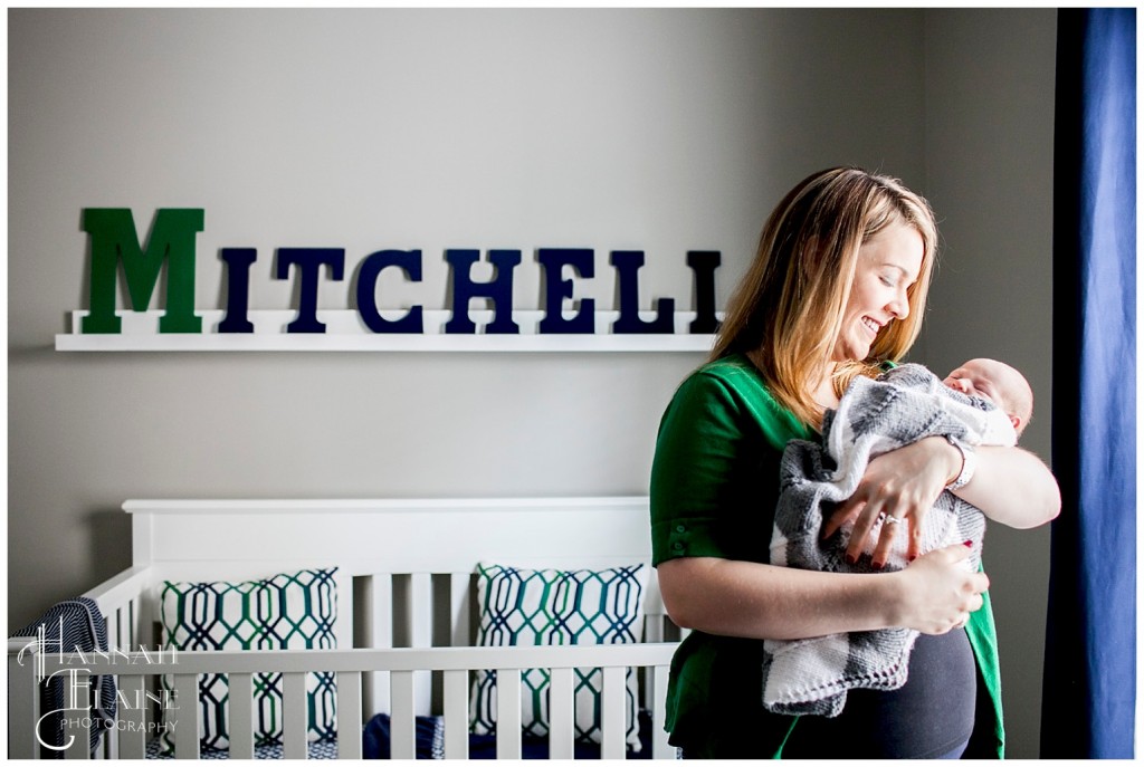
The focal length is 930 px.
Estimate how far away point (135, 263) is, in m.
2.189
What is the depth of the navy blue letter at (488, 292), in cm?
221.3
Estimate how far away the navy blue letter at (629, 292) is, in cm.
223.4
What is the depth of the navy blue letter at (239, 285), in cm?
219.7
